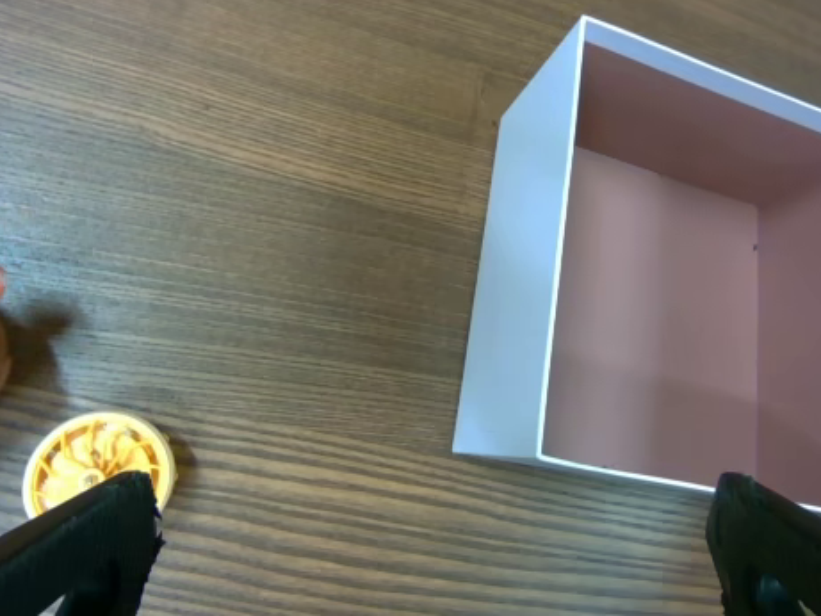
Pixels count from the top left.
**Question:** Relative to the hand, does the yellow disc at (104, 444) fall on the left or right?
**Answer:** left

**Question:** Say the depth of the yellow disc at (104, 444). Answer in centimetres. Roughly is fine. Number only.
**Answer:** 22

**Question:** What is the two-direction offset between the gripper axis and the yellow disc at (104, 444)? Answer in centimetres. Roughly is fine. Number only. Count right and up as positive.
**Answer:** -13, -8

